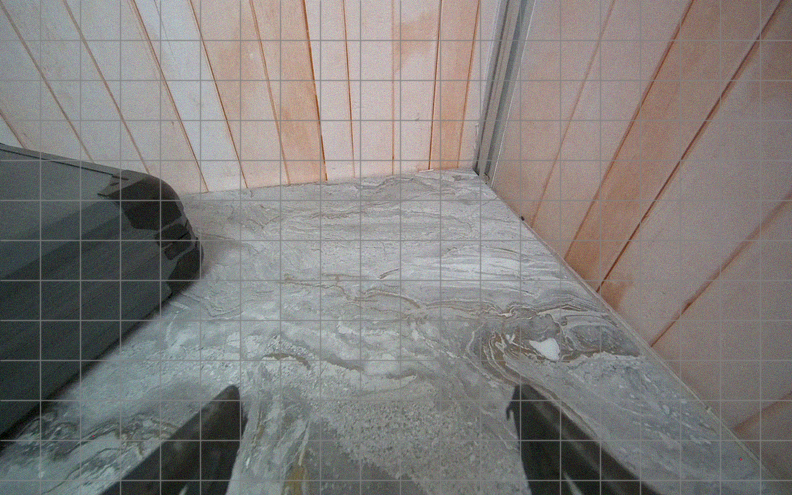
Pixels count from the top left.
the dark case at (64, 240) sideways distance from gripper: Left 213 mm.
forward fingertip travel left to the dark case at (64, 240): 103 mm.
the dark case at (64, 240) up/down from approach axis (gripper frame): Up 8 mm.
